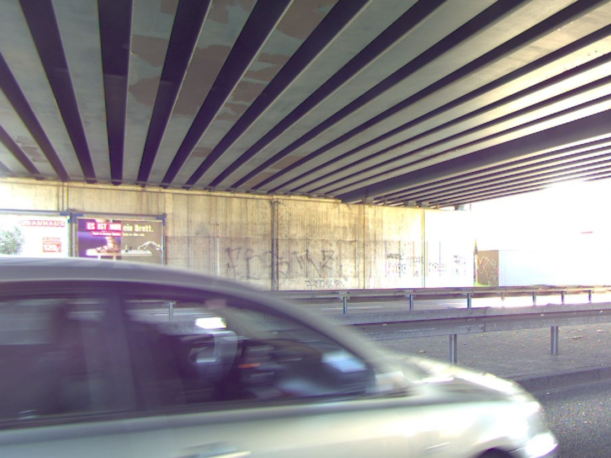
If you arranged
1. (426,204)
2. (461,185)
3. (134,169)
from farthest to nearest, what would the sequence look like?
(426,204), (461,185), (134,169)

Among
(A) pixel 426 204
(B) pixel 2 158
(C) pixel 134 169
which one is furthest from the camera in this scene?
(A) pixel 426 204

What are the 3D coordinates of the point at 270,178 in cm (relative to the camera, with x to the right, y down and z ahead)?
(-158, -220, 2526)

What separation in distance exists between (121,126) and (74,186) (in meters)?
9.09

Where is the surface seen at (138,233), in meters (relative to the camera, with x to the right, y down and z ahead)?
(-7.45, 0.24, 24.72)

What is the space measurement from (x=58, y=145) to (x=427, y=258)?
69.2ft

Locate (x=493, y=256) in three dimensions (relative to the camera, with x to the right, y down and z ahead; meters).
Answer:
(12.76, 1.76, 36.10)

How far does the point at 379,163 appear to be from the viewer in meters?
21.6

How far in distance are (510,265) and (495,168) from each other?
15.1 m

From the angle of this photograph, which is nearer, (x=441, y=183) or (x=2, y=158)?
(x=2, y=158)

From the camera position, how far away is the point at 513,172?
23.6m

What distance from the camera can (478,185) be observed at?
27.6 meters

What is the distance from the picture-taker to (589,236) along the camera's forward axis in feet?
229

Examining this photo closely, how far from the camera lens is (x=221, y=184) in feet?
89.1

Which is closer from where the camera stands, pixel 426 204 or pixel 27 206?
pixel 27 206

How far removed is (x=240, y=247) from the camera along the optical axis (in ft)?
88.4

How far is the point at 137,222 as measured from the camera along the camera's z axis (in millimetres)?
24746

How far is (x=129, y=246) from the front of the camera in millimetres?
24548

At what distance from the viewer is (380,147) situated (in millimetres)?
19602

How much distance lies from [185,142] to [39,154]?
16.8 ft

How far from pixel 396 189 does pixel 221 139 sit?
40.1ft

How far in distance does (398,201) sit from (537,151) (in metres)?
16.5

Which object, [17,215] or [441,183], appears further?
[441,183]
